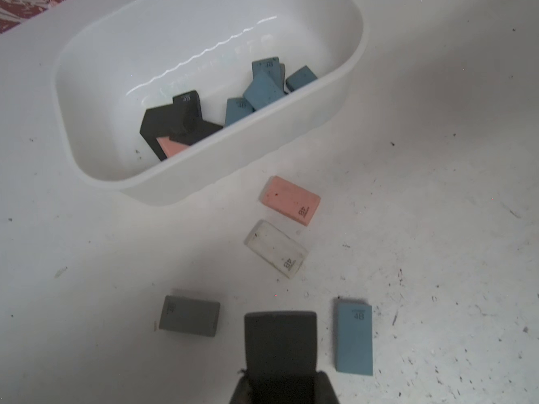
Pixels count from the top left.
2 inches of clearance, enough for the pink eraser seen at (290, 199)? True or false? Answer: True.
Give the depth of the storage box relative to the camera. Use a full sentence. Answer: The camera is separated from the storage box by 9.0 inches.
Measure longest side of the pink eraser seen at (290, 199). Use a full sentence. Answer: The real-world length of the pink eraser seen at (290, 199) comes to approximately 1.9 inches.
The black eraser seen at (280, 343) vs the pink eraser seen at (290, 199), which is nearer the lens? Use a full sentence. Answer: Between the pink eraser seen at (290, 199) and the black eraser seen at (280, 343), the nearer to the camera turns out to be the black eraser.
